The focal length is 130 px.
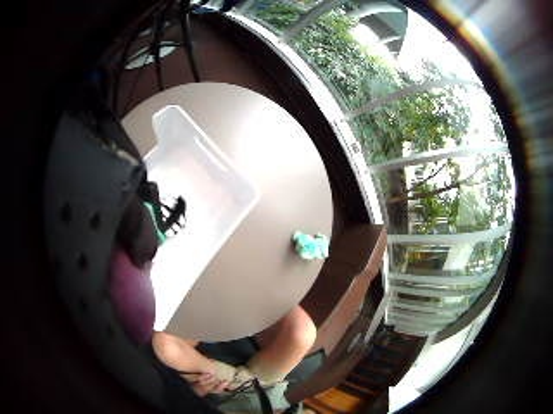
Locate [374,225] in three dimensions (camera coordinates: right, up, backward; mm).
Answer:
(1020, -281, -1216)

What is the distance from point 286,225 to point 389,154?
1.506 m

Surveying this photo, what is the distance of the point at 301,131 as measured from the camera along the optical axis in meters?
0.547

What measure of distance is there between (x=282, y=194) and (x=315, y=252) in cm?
23.7

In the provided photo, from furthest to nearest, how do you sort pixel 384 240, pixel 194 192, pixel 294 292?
pixel 384 240 → pixel 294 292 → pixel 194 192

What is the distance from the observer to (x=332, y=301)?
712mm

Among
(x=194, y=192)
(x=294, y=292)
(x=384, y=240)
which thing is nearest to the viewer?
(x=194, y=192)

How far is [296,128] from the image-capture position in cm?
53.2

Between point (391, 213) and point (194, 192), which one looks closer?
point (194, 192)

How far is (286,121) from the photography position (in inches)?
19.86

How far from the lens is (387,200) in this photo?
55.75 inches

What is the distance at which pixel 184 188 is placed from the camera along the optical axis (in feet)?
0.907

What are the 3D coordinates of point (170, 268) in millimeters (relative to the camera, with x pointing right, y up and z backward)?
(-254, -159, -215)

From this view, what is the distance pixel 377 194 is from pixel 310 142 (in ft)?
4.761

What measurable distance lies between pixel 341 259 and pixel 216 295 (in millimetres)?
1075

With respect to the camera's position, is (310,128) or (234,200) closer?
(234,200)

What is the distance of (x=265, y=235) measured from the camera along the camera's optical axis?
1.334 feet

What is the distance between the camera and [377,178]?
1374 mm

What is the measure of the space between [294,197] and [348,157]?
38.00 inches

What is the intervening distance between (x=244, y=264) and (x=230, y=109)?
1.685 feet

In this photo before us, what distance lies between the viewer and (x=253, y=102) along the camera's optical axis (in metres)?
0.426

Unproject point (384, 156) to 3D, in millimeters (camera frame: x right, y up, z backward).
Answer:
(1187, 498, -1190)
